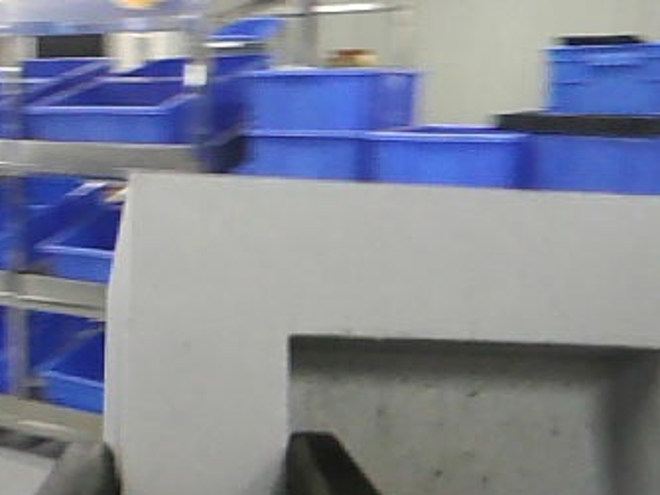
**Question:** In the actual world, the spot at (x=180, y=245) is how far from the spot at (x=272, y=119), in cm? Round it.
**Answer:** ~235 cm

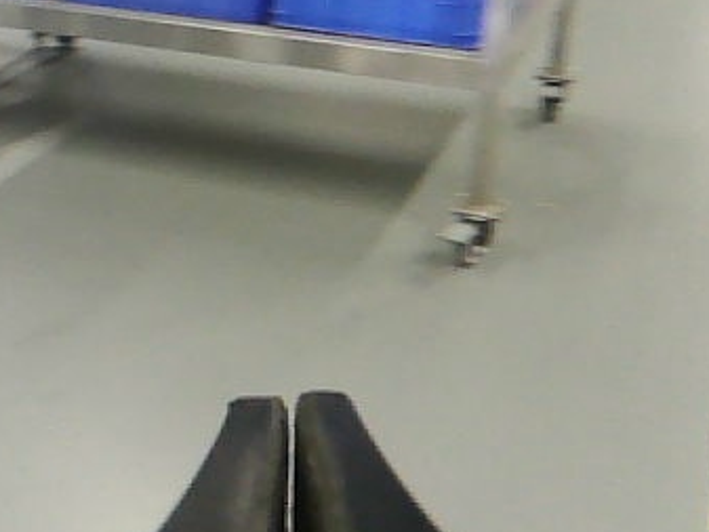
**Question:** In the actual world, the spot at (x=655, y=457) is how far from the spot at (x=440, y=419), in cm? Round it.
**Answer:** ~30 cm

